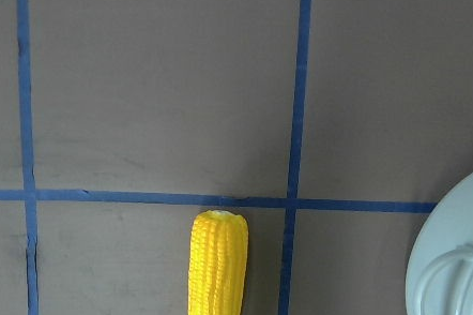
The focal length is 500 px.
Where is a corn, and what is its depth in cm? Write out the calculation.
Location: (218, 231)
Opposite edges: (188, 305), (240, 308)
Size in the image = √((240 - 188)² + (308 - 305)²) = 52 px
Real size ≈ 4.6 cm
Distance from the camera = focal length · real size / size in the image = 500 · 4.6 / 52 = 44.2 cm
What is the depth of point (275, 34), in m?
0.429
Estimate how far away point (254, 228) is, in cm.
46.6
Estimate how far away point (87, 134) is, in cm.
44.2
